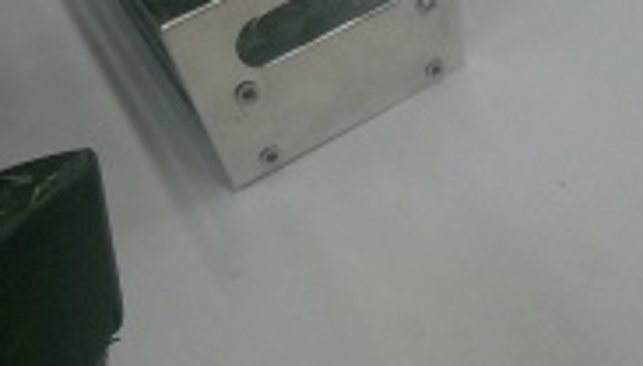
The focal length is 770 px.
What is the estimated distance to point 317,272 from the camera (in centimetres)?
25.1

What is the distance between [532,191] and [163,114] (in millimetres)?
151

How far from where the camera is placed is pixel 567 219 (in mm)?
240

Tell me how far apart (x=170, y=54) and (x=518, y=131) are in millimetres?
121

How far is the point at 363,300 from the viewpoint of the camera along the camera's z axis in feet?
0.788

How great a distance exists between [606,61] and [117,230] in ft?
0.623

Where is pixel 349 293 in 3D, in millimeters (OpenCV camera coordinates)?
(10, 35, 243)

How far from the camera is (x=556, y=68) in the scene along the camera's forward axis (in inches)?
11.17

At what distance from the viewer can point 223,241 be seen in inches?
10.58

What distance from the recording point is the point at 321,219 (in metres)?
0.264

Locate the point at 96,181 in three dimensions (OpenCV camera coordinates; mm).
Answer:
(-24, 0, 89)

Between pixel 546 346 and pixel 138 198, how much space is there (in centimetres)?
15.6

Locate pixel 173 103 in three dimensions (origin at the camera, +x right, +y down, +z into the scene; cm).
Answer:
(-5.8, -3.2, 32.0)

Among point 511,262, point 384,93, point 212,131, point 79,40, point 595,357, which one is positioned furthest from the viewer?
point 79,40

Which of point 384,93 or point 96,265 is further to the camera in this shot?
point 384,93

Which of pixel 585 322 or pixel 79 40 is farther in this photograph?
pixel 79 40

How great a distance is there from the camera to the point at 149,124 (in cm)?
31.5

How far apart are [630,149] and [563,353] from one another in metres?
0.081

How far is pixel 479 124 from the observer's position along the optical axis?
27.5 centimetres

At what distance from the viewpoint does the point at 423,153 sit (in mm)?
272

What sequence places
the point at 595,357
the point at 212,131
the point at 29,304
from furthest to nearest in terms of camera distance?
the point at 212,131, the point at 595,357, the point at 29,304

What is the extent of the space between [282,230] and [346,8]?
0.256 feet

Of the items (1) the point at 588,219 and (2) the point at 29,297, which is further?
(1) the point at 588,219
